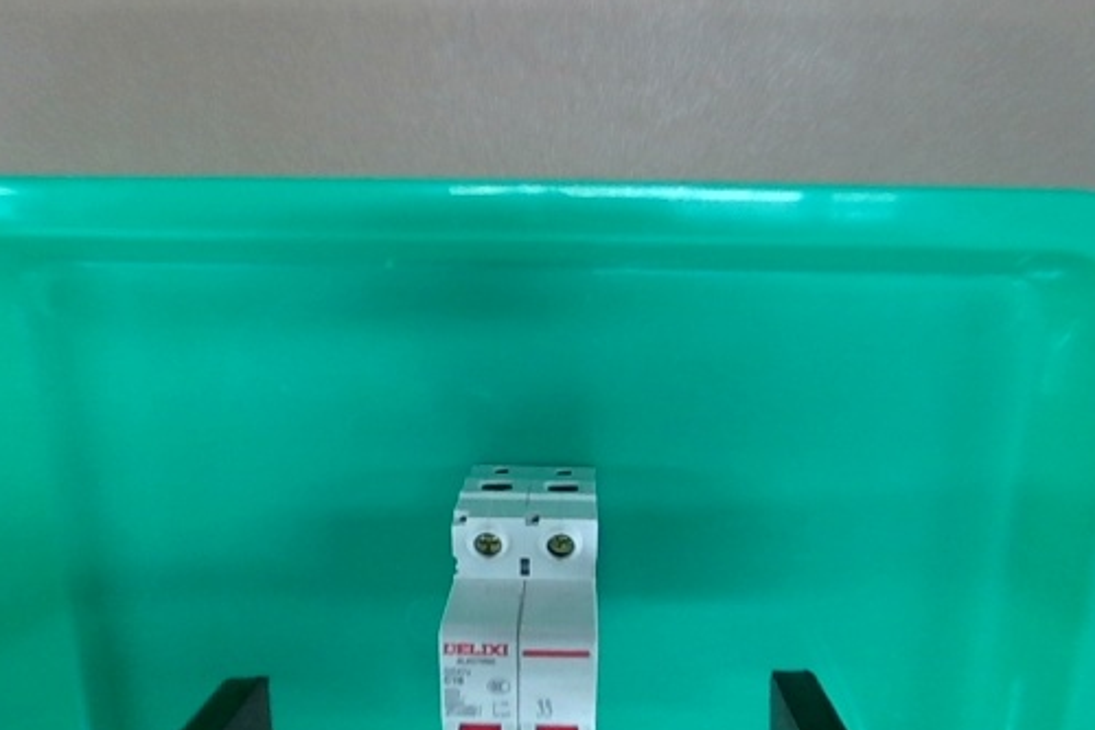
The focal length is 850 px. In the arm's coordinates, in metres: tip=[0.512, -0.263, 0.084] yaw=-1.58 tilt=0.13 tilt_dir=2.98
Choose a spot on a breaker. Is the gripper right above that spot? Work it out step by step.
Breaker: pixel (522, 619)
Where the gripper would land: (529, 617)
Offset right in the image ≈ -0.002 m
Offset up in the image ≈ -0.001 m
Image right, in the arm's axes = (cos(yaw), sin(yaw)) = (cos(-1.58), sin(-1.58)) = (-0.009, -1.000)
Image up, in the arm's axes = (-sin(yaw), cos(yaw)) = (1.000, -0.009)
Move = offset right · image right + offset up · image up = -0.002 · (-0.009, -1.000) + (-0.001) · (1.000, -0.009) = (-0.001, 0.002) m
New position = tip + move = (0.512, -0.263) + (-0.001, 0.002) = (0.511, -0.261) m
Distance to move = √((-0.001)² + 0.002²) = 0.002 m
Lined up (within 0.02 m)? 0.002 < 0.02, so yes
